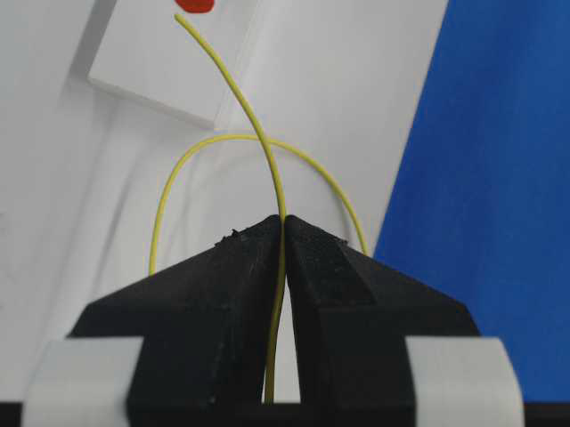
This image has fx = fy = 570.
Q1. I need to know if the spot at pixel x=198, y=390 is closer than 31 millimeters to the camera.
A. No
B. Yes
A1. A

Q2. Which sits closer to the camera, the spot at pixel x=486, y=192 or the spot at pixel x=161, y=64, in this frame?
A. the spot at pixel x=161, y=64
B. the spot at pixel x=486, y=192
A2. A

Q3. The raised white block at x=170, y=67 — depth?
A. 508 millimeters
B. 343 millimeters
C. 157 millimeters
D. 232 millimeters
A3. D

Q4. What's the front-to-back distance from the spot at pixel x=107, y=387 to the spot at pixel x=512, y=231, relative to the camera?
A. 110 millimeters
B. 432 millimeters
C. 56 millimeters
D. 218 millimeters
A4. D

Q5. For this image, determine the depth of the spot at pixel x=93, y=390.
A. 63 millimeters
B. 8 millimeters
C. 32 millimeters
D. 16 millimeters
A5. A

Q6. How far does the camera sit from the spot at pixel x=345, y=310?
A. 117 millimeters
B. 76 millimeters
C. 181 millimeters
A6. B

